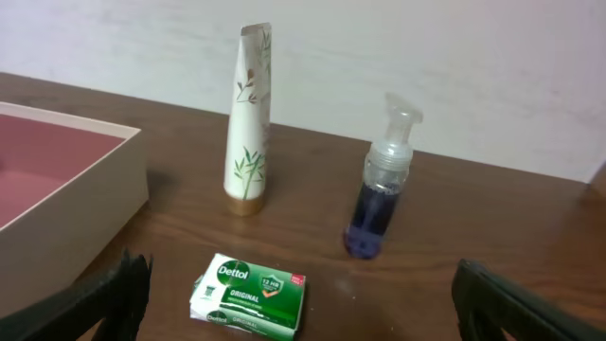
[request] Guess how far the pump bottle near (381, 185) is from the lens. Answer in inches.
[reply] 11.6 in
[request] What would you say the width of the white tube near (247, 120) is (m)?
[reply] 0.041 m
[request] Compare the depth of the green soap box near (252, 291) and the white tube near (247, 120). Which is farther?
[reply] The white tube
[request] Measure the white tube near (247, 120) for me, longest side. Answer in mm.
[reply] 209 mm
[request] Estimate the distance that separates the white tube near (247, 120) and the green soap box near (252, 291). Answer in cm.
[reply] 16.1 cm
